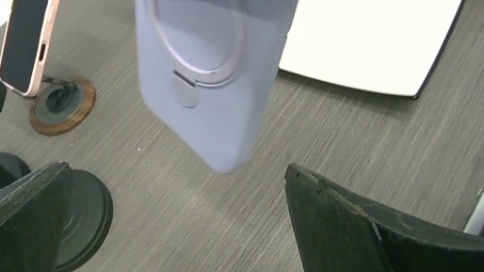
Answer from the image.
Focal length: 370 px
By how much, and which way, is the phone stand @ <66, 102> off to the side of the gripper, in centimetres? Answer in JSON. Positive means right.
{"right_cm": -14.8}
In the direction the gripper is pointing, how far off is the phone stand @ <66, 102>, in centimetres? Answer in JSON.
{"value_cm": 24.4}
